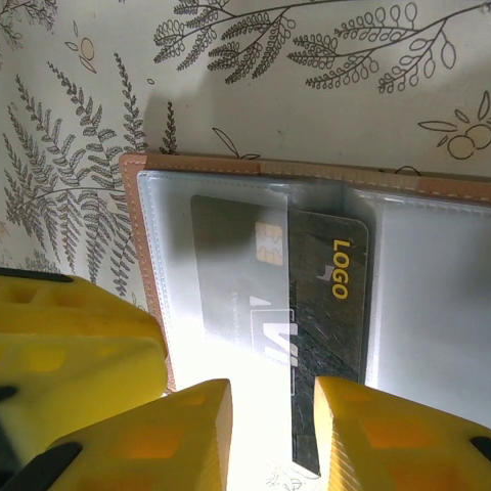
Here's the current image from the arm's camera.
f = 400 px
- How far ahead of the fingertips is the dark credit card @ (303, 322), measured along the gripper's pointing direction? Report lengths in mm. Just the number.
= 22
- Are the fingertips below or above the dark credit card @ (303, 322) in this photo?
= below
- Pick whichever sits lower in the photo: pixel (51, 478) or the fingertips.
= pixel (51, 478)
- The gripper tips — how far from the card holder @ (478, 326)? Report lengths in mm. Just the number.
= 48
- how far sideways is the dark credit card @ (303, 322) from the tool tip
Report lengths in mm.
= right: 8
